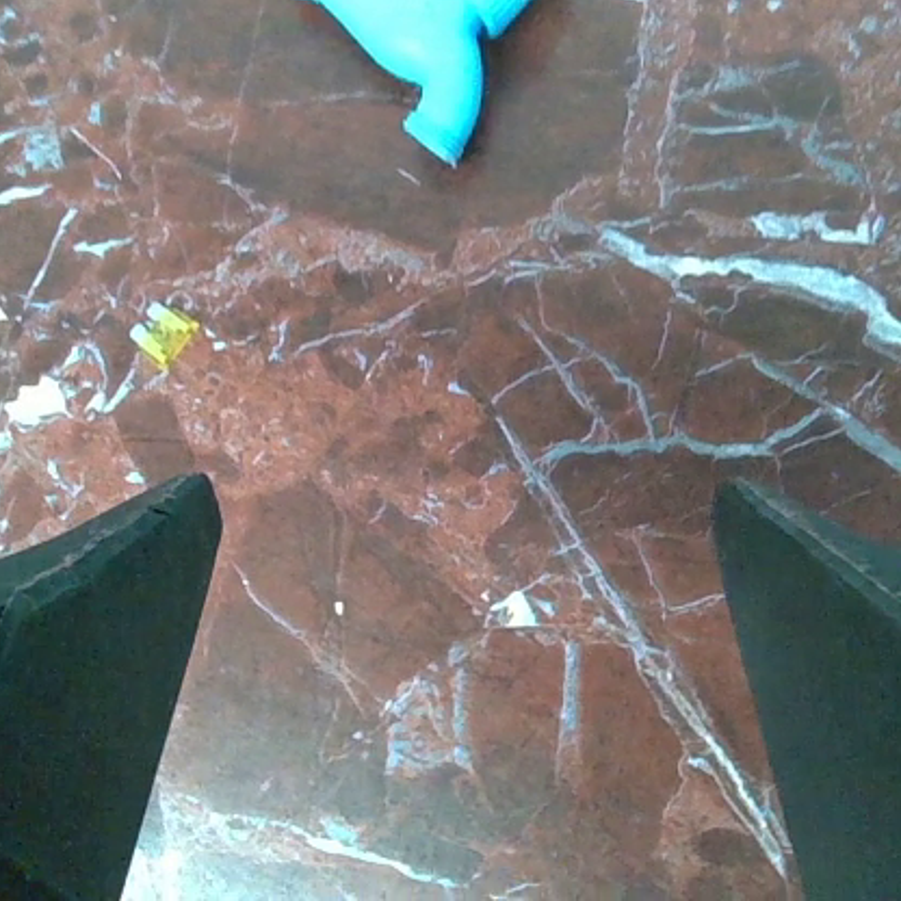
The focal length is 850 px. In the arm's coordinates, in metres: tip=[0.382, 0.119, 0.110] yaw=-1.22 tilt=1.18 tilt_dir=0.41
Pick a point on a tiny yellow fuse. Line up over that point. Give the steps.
Tiny yellow fuse: at (161, 334)
Where the gripper would land: (504, 552)
Offset right in the picture ≈ -0.110 m
Offset up in the picture ≈ 0.071 m
Picture right, in the arm's axes = (cos(yaw), sin(yaw)) = (cos(-1.22), sin(-1.22)) = (0.344, -0.939)
Picture up, in the arm's axes = (-sin(yaw), cos(yaw)) = (0.939, 0.344)
Move = offset right * picture right + offset up * picture up = -0.110 * (0.344, -0.939) + 0.071 * (0.939, 0.344) = (0.029, 0.128) m
Target = tip + move = (0.382, 0.119) + (0.029, 0.128) = (0.411, 0.247) m
Length of the move = sqrt(0.029^2 + 0.128^2) = 0.131 m
Lined up to begin with (within 0.02 m)? 0.131 >= 0.02, so no
